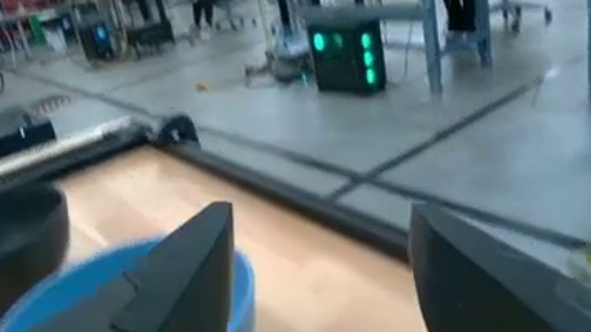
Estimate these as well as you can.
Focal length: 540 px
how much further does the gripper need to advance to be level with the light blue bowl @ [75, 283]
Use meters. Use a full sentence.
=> The gripper's remaining advance to be level with the light blue bowl @ [75, 283] is 0.199 meters.
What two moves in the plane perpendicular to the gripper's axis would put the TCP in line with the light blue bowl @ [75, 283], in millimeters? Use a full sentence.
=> To line the gripper up with the light blue bowl @ [75, 283] in its own frame, it should move 145 millimeters to the left and 156 millimeters down.
